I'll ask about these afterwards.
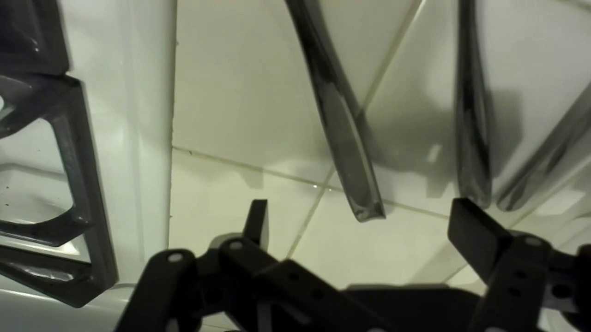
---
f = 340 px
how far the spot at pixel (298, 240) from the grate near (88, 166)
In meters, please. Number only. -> 0.133
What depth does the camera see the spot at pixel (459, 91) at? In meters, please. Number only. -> 0.138
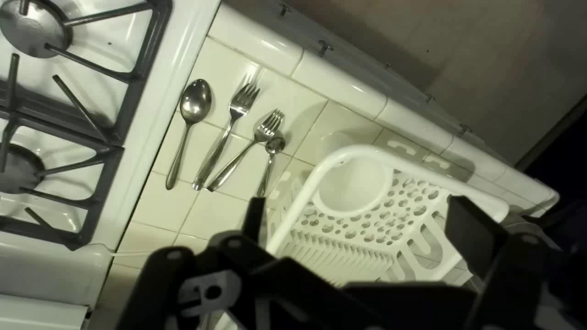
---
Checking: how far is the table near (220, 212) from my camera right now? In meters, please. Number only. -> 0.594
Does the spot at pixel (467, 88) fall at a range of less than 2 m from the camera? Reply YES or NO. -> YES
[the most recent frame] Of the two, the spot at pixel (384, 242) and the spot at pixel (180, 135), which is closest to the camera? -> spot at pixel (180, 135)
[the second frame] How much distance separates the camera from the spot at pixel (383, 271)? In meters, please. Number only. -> 0.707
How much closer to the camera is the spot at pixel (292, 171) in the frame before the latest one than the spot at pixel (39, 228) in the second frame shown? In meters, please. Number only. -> 0.387
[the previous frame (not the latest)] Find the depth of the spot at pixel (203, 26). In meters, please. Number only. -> 0.129
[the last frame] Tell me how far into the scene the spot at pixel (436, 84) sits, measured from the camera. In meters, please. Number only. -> 1.454
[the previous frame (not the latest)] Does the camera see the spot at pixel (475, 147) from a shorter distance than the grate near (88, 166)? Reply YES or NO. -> YES
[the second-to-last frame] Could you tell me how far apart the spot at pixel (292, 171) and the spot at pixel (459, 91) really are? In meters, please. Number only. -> 0.086
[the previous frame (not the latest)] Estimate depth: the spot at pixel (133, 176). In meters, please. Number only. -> 0.202
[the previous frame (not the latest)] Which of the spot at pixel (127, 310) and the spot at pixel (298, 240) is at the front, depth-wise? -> spot at pixel (127, 310)
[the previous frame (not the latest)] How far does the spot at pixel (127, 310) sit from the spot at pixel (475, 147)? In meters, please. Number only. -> 0.150
